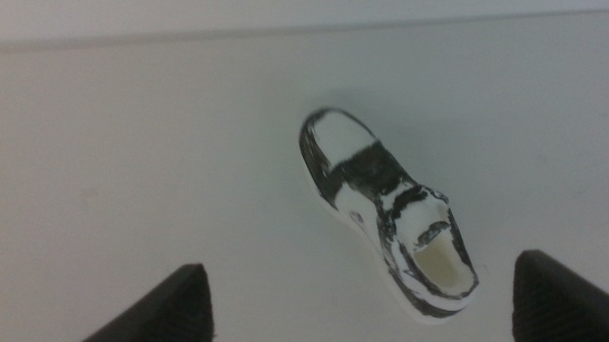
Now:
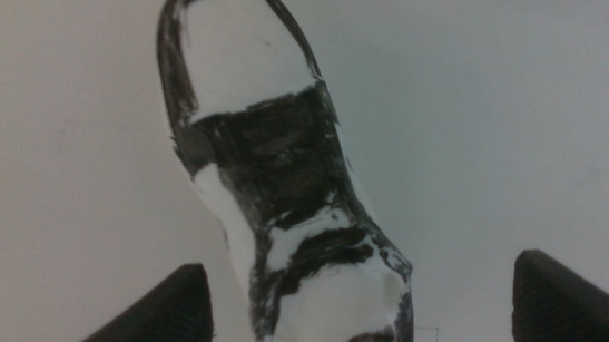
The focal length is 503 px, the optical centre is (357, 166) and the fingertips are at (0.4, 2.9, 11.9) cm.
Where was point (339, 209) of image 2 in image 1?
[406, 181]
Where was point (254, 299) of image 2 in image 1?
[382, 224]
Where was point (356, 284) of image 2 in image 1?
[424, 208]
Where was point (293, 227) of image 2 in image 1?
[389, 193]
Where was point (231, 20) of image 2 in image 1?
[333, 125]
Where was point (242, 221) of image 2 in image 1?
[366, 200]
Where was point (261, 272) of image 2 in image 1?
[381, 214]
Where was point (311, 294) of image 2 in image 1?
[406, 215]
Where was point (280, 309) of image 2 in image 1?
[395, 224]
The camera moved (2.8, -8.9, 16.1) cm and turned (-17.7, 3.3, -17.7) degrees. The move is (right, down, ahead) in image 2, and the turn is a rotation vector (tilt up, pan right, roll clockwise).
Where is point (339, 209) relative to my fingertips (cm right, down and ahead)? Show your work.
Same point in image 1: (406, 181)
Lens distortion: small
Corrected for the turn = (406, 181) rotated by (17.7, -3.3, 17.7) degrees = (396, 35)
Shift in y = 35 - 209 = -174 px
Pixels from centre = 35 - 166 = -131 px
Depth = (focal length * move down - pixels from centre * move ahead) / shift = (503 * (-8.9) - (-131) * 16.1) / (-174) = (-4476.7 - (-2109.1)) / (-174) = -2367.6 / (-174) = 13.6 cm
Right of the camera = (x - centre x) * depth / focal length = (339 - 357) * 13.6 / 503 = -0.5 cm
Down from the camera = (y - centre y) * depth / focal length = (209 - 166) * 13.6 / 503 = 1.2 cm
From the fingertips = (right, down, depth) - fingertips = (-0.5, 1.2, 13.6) - (0.4, 2.9, 11.9) = (-0.9, -1.7, 1.7) cm
Between the fingers? no
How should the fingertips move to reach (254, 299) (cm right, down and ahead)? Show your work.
Same point in image 1: (382, 224)
Lens distortion: small
Corrected for the turn = (382, 224) rotated by (17.7, -3.3, 17.7) degrees = (359, 70)
Shift in y = 70 - 299 = -229 px
Pixels from centre = 70 - 166 = -96 px
Depth = (focal length * move down - pixels from centre * move ahead) / shift = (503 * (-8.9) - (-96) * 16.1) / (-229) = (-4476.7 - (-1545.6)) / (-229) = -2931.1 / (-229) = 12.8 cm
Right of the camera = (x - centre x) * depth / focal length = (254 - 357) * 12.8 / 503 = -2.6 cm
Down from the camera = (y - centre y) * depth / focal length = (299 - 166) * 12.8 / 503 = 3.4 cm
From the fingertips = (right, down, depth) - fingertips = (-2.6, 3.4, 12.8) - (0.4, 2.9, 11.9) = (-3.0, 0.5, 0.9) cm
Between the fingers? maybe
